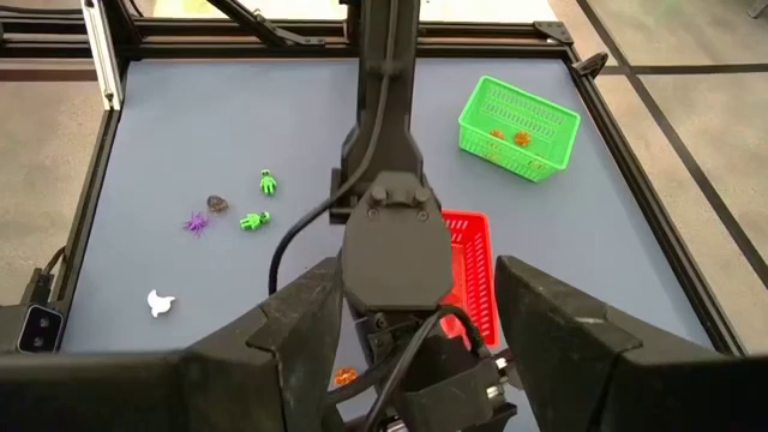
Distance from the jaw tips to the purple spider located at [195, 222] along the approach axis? 13.4in
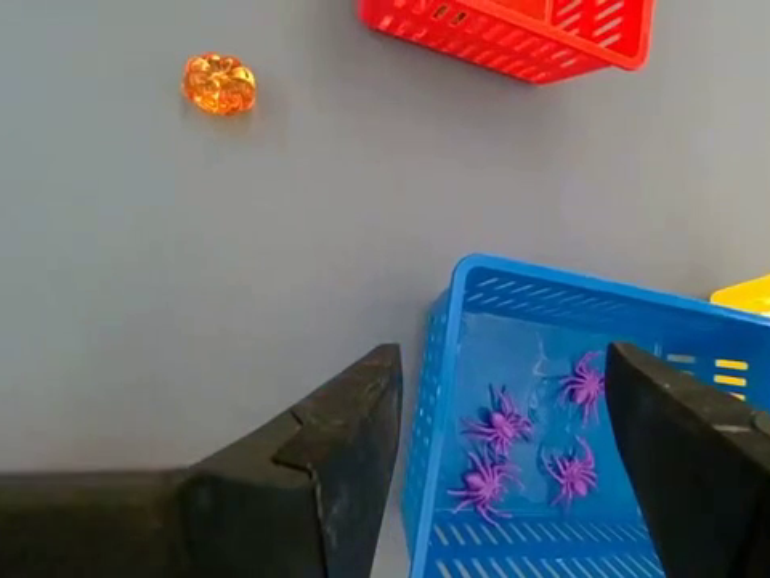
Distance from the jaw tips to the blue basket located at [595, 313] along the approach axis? 4.1in
